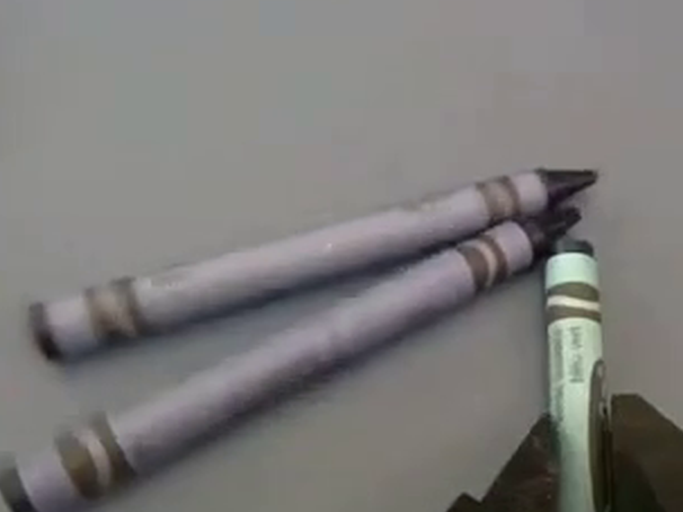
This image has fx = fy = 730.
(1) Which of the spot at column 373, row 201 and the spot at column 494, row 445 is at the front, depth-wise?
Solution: The nearer one is the spot at column 494, row 445.
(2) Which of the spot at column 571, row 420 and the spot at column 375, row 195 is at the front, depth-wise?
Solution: The nearer one is the spot at column 571, row 420.
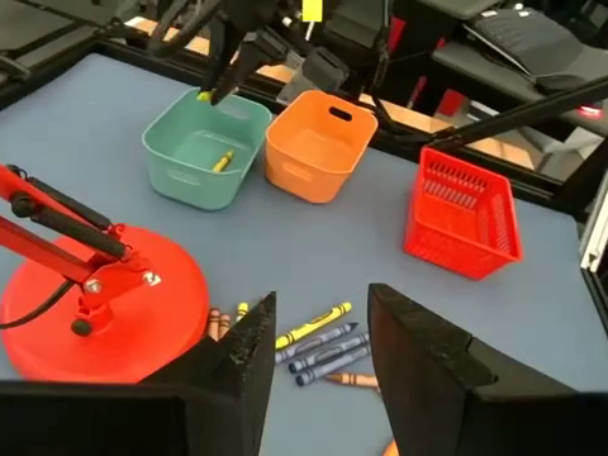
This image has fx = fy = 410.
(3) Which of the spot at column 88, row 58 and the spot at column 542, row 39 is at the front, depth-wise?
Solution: The nearer one is the spot at column 88, row 58.
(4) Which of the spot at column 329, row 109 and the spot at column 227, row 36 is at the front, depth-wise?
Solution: The nearer one is the spot at column 227, row 36.
